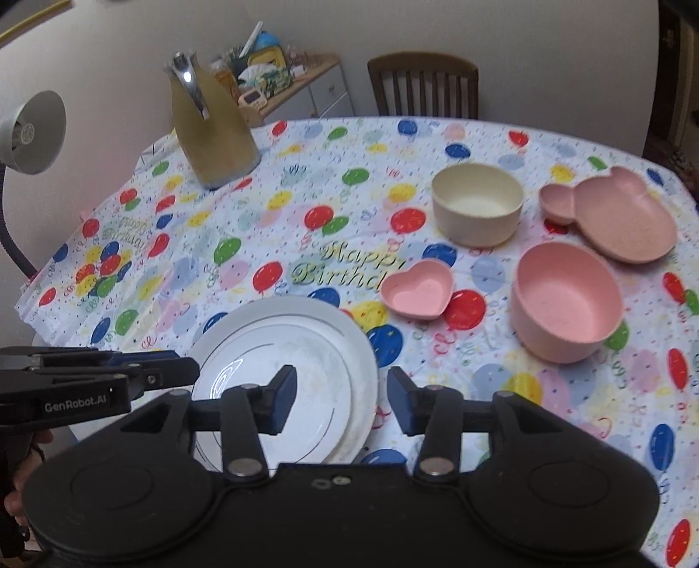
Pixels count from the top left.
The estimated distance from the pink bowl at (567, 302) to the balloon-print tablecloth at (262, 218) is 43 centimetres.
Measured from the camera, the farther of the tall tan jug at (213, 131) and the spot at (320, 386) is the tall tan jug at (213, 131).
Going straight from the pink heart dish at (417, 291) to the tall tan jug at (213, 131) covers 47 centimetres.
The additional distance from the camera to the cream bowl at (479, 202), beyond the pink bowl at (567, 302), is 11 centimetres.
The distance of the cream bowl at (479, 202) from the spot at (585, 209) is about 16 centimetres.
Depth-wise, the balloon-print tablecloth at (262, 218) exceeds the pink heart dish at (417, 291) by 14 centimetres.
